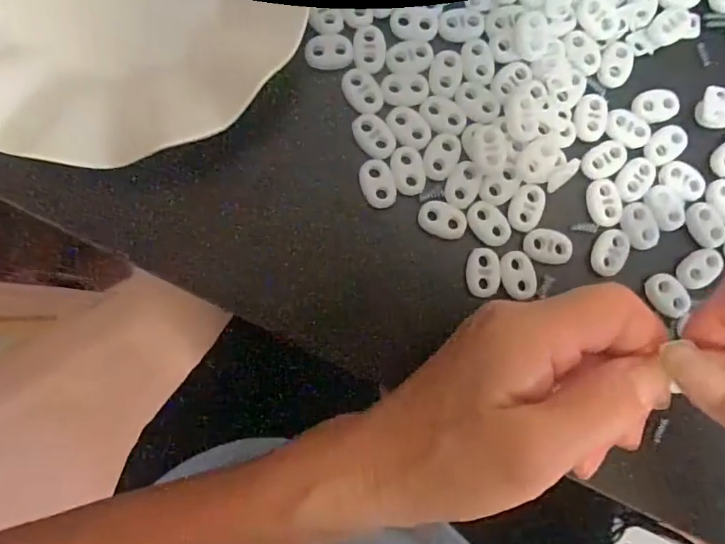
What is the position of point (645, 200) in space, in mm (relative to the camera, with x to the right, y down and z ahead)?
(135, -34, 248)

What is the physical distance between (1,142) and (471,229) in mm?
197

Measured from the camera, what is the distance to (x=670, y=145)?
9.84 inches

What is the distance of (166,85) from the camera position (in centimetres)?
23.5

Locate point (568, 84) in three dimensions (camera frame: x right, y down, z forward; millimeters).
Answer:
(98, -89, 248)

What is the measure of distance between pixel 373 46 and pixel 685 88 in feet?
0.51

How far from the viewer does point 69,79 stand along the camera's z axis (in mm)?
230

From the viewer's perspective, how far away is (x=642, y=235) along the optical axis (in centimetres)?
24.5

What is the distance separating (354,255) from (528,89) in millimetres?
114

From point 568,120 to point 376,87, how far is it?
0.09 metres

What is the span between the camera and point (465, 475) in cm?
16.8

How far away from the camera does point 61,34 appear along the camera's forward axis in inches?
9.37

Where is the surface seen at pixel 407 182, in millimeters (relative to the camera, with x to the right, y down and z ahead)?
(21, -41, 242)

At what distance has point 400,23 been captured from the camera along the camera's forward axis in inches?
9.78

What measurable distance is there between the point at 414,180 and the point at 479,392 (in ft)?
0.36

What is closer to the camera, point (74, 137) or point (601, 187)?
point (74, 137)

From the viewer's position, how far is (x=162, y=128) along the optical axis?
0.738 feet

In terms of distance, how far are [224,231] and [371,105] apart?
0.09 m

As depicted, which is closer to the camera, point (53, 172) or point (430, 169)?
point (53, 172)

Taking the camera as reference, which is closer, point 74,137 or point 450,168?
point 74,137

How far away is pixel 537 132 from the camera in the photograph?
0.24 metres
